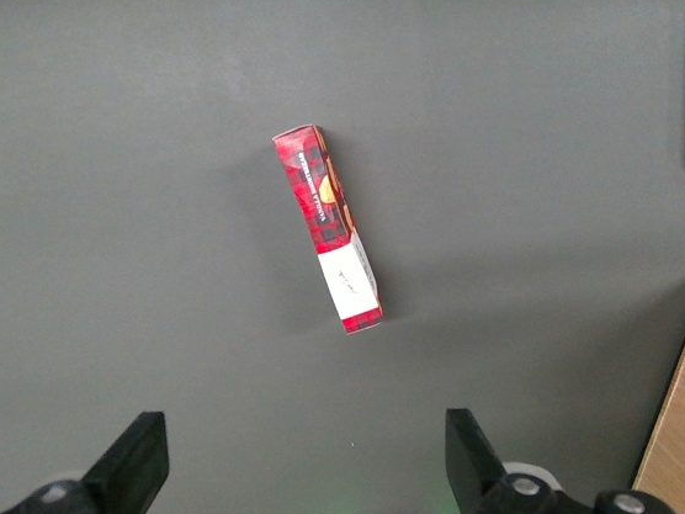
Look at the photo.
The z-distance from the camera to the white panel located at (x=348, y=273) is 486 mm.
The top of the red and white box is 104 mm above the tabletop.
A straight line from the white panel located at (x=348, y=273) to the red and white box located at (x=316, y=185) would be 94 mm long.
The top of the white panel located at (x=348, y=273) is 101 mm above the tabletop.
